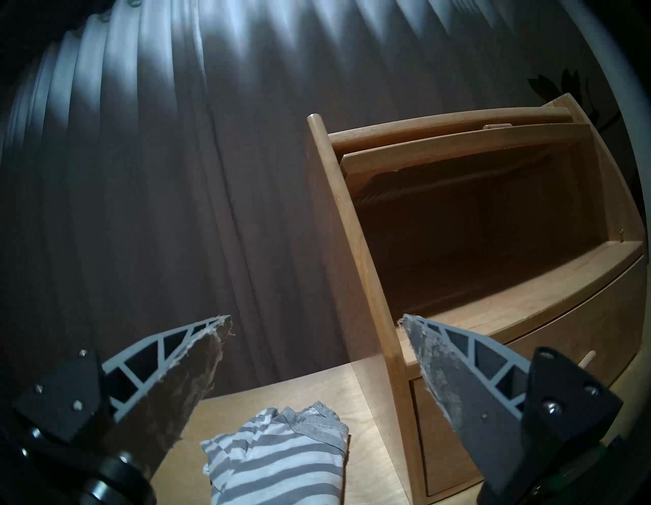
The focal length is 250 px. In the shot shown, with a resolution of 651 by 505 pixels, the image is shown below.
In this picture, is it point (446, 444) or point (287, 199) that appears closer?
point (446, 444)

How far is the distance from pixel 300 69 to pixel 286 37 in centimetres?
20.4

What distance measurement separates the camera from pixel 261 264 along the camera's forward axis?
3.459 ft

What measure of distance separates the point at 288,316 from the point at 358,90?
1.082m

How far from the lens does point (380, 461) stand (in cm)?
25.7

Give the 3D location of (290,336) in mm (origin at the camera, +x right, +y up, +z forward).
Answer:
(-137, -372, 1060)

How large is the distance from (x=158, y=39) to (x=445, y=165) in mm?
1569

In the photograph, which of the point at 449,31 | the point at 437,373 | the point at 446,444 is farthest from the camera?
the point at 449,31

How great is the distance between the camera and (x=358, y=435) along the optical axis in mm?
309

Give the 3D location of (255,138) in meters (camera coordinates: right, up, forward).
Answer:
(-0.297, 0.500, 1.065)

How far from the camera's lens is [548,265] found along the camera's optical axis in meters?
0.274

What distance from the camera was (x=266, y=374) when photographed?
1024 mm

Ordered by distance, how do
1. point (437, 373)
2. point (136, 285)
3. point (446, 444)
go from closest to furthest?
point (437, 373)
point (446, 444)
point (136, 285)

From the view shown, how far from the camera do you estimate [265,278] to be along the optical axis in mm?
1054

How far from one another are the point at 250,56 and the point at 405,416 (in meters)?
1.440

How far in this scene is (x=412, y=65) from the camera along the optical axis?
1090mm

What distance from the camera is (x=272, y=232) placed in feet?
3.494

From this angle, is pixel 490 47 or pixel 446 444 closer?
pixel 446 444

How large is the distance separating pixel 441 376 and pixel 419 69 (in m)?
1.442

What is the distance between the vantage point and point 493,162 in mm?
317

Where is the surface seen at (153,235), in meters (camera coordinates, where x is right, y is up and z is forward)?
(-0.723, 0.067, 1.000)

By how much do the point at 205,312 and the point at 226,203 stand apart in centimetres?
47.2

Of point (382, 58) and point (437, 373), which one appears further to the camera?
point (382, 58)
